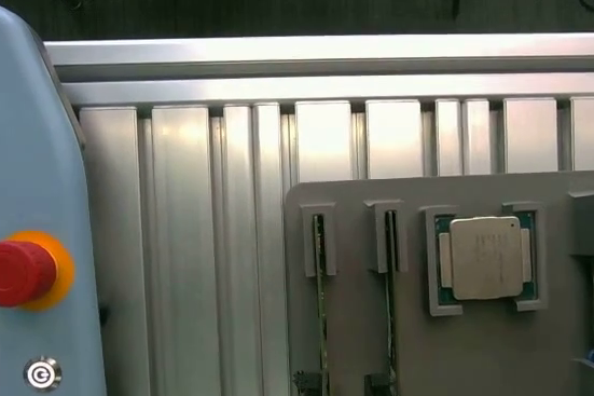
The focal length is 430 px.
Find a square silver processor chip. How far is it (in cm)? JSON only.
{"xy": [485, 243], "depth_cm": 22.2}
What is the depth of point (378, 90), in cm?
24.0
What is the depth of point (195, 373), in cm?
24.1
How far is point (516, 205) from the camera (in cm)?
22.6
